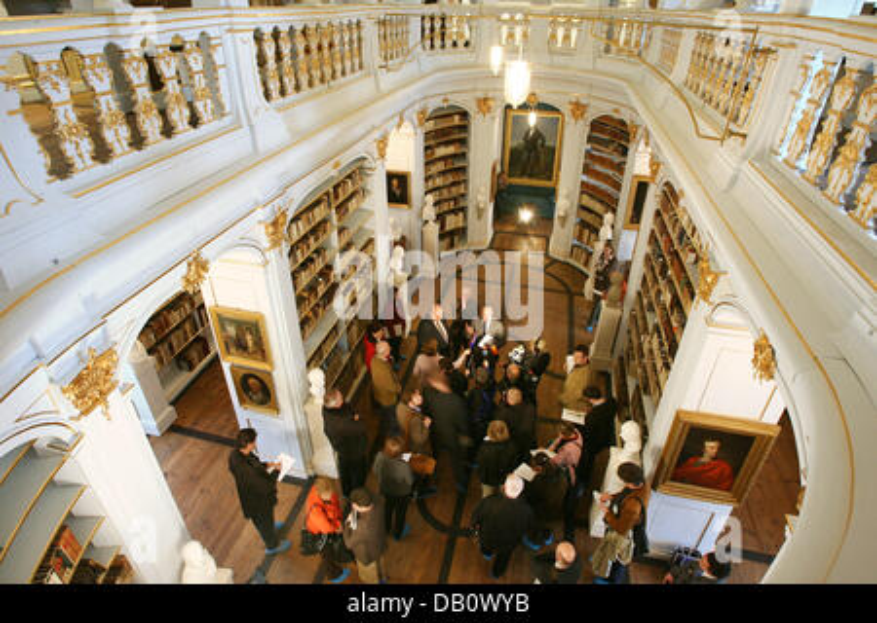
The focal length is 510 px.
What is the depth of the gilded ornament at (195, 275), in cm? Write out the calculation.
Edge pixels: (200, 251), (189, 292)
True span: about 29.4 cm
Span in pixels = sqrt((200 - 189)^2 + (292 - 251)^2) = 42 px
Depth = focal length * true span / span in pixels = 510 * 29.4 / 42 = 357.0 cm
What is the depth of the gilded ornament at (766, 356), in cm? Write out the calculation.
Edge pixels: (762, 331), (762, 380)
True span: about 22.8 cm
Span in pixels = 380 - 331 = 49 px
Depth = focal length * true span / span in pixels = 510 * 22.8 / 49 = 237.3 cm
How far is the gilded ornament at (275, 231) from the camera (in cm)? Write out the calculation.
Edge pixels: (277, 212), (276, 248)
True span: about 32.6 cm
Span in pixels = sqrt((277 - 276)^2 + (248 - 212)^2) = 36 px
Depth = focal length * true span / span in pixels = 510 * 32.6 / 36 = 461.8 cm
